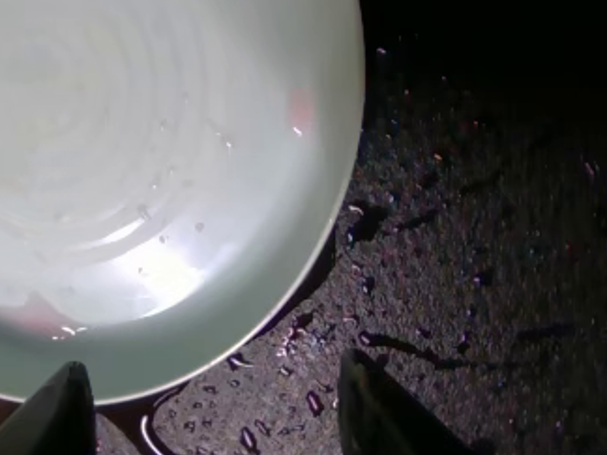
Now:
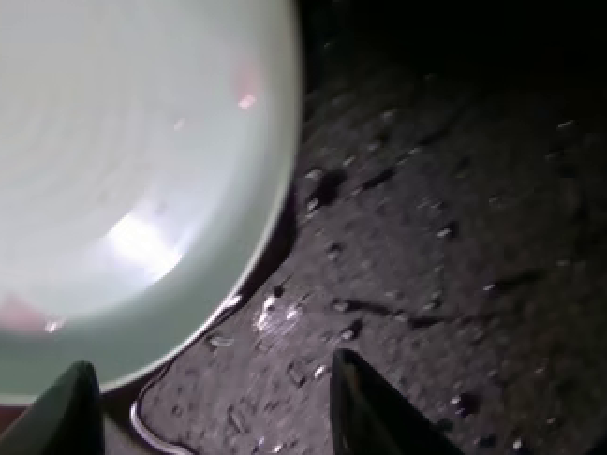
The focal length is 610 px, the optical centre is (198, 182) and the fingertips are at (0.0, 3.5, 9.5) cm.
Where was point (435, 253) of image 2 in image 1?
[468, 298]
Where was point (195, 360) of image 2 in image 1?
[214, 378]
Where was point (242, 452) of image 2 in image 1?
out of view
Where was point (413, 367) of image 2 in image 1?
[432, 408]
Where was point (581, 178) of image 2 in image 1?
out of view
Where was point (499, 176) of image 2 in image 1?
[540, 229]
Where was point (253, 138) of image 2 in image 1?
[301, 166]
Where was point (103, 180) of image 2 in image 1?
[145, 193]
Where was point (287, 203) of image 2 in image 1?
[331, 234]
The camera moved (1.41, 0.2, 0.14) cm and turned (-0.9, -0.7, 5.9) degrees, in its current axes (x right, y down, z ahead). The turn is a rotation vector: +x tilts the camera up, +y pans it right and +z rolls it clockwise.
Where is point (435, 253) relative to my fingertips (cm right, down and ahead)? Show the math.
In image 1: (468, 298)
Lens distortion: small
Corrected for the turn = (468, 298) rotated by (0.9, 0.7, -5.9) degrees = (486, 260)
Disparity in x = 486 - 435 = 51 px
Pixels from centre = 486 - 198 = 288 px
Depth = (focal length × move right - pixels from centre × move ahead) / disparity = (610 × 1.41 - 288 × 0.14) / 51 = (860.1 - 40.32) / 51 = 819.78 / 51 = 16.1 cm
Right of the camera = (x - centre x) × depth / focal length = (435 - 198) × 16.1 / 610 = 6.3 cm
Down from the camera = (y - centre y) × depth / focal length = (253 - 182) × 16.1 / 610 = 1.9 cm
From the fingertips = (right, down, depth) - fingertips = (6.3, 1.9, 16.1) - (0.0, 3.5, 9.5) = (6.3, -1.6, 6.6) cm
Would the fingertips close on that exact spot? no
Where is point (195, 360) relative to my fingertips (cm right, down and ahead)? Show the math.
In image 1: (214, 378)
Lens distortion: small
Corrected for the turn = (214, 378) rotated by (0.9, 0.7, -5.9) degrees = (241, 365)
Disparity in x = 241 - 195 = 46 px
Pixels from centre = 241 - 198 = 43 px
Depth = (focal length × move right - pixels from centre × move ahead) / disparity = (610 × 1.41 - 43 × 0.14) / 46 = (860.1 - 6.02) / 46 = 854.08 / 46 = 18.6 cm
Right of the camera = (x - centre x) × depth / focal length = (195 - 198) × 18.6 / 610 = -0.1 cm
Down from the camera = (y - centre y) × depth / focal length = (360 - 182) × 18.6 / 610 = 5.4 cm
From the fingertips = (right, down, depth) - fingertips = (-0.1, 5.4, 18.6) - (0.0, 3.5, 9.5) = (-0.1, 1.9, 9.1) cm
Would the fingertips close on that exact spot? no
